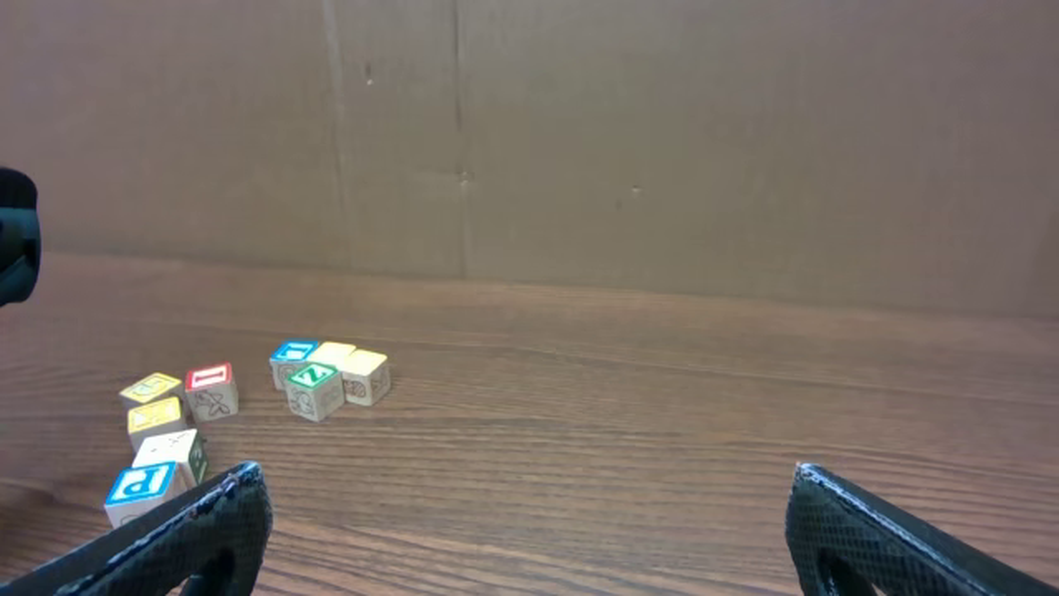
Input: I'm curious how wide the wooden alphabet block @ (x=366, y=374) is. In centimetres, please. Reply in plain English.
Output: To fit around the wooden alphabet block @ (x=366, y=374), the fingers should spread 3.5 centimetres.
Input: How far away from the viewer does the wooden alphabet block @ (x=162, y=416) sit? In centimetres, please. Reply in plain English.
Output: In camera coordinates, the wooden alphabet block @ (x=162, y=416) has a depth of 36.2 centimetres.
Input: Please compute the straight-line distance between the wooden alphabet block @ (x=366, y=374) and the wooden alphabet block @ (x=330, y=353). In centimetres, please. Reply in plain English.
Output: As the crow flies, the wooden alphabet block @ (x=366, y=374) to the wooden alphabet block @ (x=330, y=353) is 4.6 centimetres.
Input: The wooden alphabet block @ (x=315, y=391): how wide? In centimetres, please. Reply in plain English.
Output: The estimated width of the wooden alphabet block @ (x=315, y=391) is 3.8 centimetres.
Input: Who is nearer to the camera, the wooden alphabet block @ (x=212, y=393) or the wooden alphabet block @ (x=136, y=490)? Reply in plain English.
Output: Between the wooden alphabet block @ (x=212, y=393) and the wooden alphabet block @ (x=136, y=490), the one that comes first in depth is the wooden alphabet block @ (x=136, y=490).
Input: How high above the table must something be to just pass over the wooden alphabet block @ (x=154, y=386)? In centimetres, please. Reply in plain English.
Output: The top of the wooden alphabet block @ (x=154, y=386) is 3.1 centimetres above the table.
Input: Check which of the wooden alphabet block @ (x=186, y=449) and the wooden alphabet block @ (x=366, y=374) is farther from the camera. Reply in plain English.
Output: Depth comparison of the wooden alphabet block @ (x=186, y=449) and the wooden alphabet block @ (x=366, y=374): the farther is the wooden alphabet block @ (x=366, y=374).
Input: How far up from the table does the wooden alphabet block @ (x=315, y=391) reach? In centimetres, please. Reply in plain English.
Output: In this pose, the height of the wooden alphabet block @ (x=315, y=391) is 3.2 centimetres.
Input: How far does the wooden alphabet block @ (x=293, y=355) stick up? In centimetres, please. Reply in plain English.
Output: In this pose, the height of the wooden alphabet block @ (x=293, y=355) is 3.2 centimetres.
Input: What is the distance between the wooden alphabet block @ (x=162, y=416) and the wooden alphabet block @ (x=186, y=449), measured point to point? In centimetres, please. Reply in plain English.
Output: The wooden alphabet block @ (x=162, y=416) and the wooden alphabet block @ (x=186, y=449) sit about 4.7 centimetres from each other.
